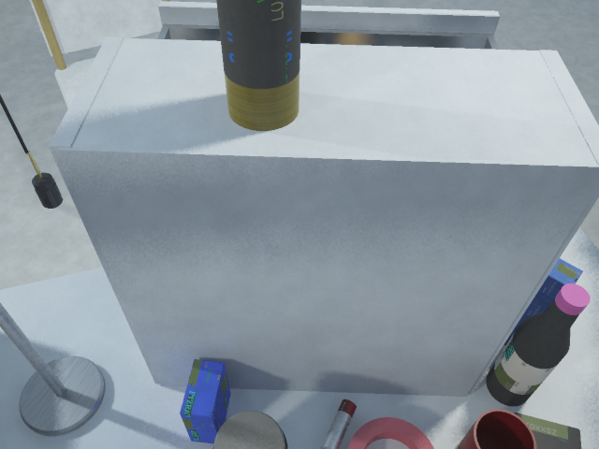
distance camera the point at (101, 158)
40.8 cm
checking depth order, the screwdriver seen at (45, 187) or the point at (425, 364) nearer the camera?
the screwdriver seen at (45, 187)
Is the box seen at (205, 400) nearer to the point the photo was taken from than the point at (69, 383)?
yes
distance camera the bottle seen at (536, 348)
61.2 cm
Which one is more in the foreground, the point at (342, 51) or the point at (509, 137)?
the point at (509, 137)
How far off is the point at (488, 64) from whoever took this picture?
49.3 cm
